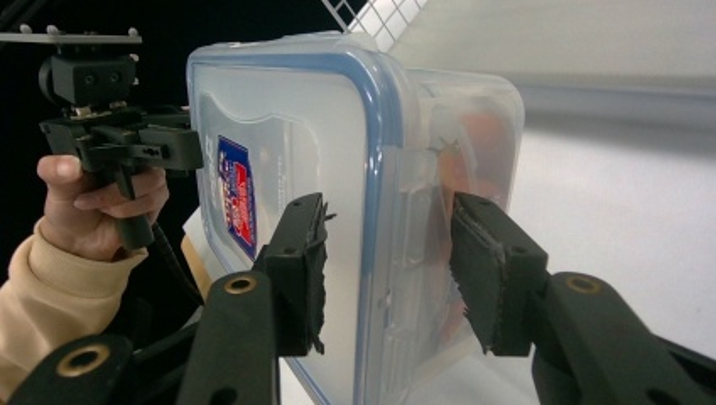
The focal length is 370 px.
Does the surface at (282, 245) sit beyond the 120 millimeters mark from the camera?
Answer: No.
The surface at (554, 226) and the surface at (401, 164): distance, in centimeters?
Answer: 16.8 centimeters.
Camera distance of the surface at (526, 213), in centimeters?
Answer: 22.6 centimeters.
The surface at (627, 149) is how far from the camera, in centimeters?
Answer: 20.7 centimeters.
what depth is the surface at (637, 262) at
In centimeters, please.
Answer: 17.6 centimeters.
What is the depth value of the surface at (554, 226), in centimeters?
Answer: 21.0 centimeters.
